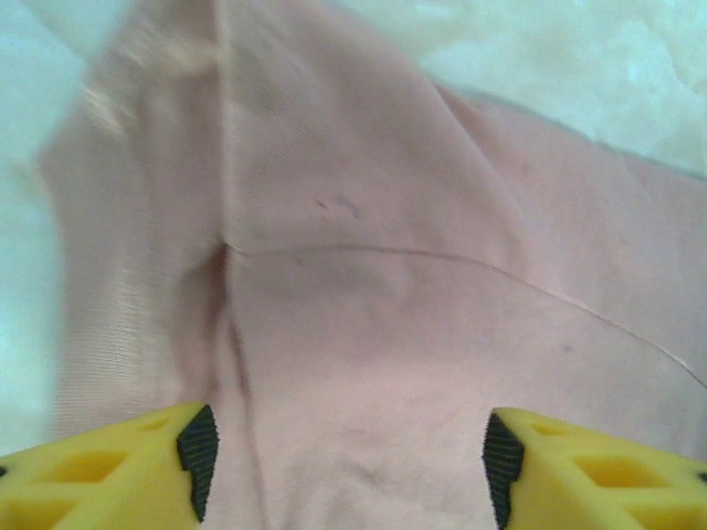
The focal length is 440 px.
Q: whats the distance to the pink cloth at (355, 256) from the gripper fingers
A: 6.5 cm
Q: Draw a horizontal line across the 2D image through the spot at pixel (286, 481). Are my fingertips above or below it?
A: above
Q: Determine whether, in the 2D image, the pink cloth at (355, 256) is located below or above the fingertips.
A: above
